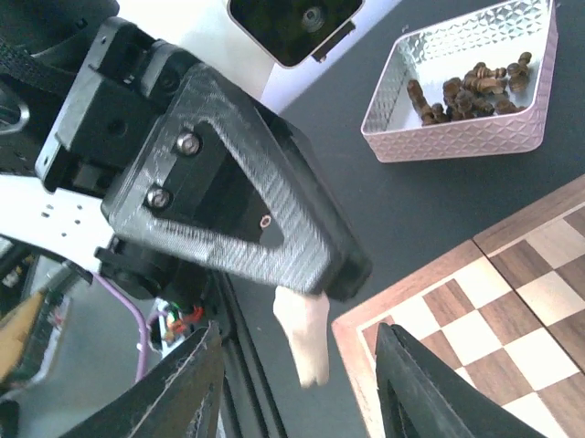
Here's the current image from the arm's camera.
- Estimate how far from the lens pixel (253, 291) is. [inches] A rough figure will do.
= 18
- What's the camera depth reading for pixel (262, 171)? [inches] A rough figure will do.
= 4
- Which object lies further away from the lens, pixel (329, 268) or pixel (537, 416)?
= pixel (537, 416)
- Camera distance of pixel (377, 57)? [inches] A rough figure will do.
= 23
